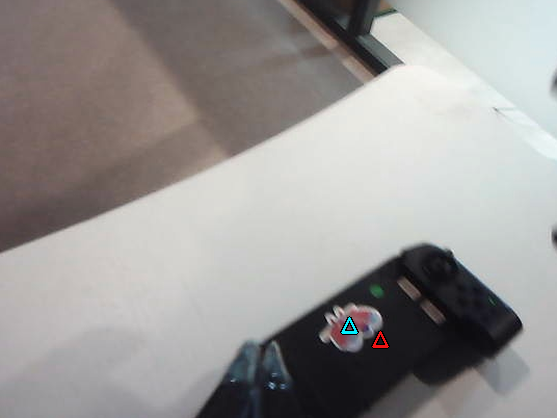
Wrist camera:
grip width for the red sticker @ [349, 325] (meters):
0.036
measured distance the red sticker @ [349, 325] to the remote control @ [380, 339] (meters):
0.025
